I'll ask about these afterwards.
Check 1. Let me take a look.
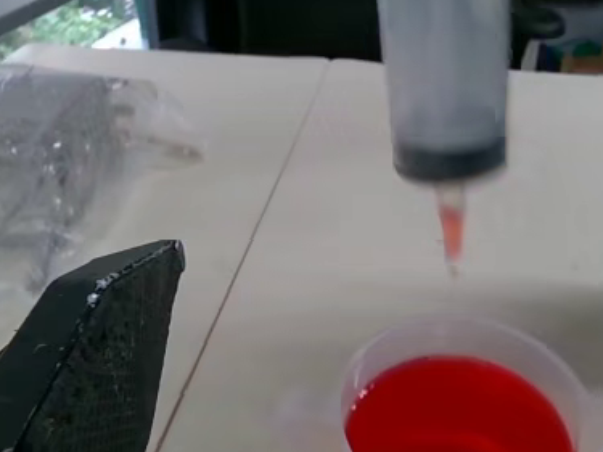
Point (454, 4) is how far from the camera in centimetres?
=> 21.8 centimetres
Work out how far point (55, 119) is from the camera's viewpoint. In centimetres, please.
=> 44.2 centimetres
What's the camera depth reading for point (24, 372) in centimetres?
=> 6.4 centimetres
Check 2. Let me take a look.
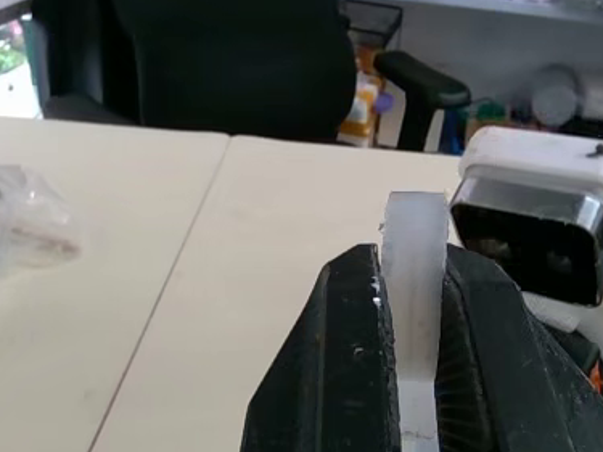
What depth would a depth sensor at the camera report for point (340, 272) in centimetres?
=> 8.6 centimetres
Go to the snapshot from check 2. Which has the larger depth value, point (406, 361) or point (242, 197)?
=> Point (242, 197)
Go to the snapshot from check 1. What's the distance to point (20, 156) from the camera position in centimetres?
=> 40.9 centimetres
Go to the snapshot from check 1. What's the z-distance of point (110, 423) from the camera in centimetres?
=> 7.3 centimetres
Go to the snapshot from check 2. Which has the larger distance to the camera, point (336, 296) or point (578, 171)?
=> Point (578, 171)
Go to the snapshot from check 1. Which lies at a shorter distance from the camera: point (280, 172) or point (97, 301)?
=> Point (97, 301)
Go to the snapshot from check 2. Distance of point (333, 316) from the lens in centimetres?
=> 7.6 centimetres
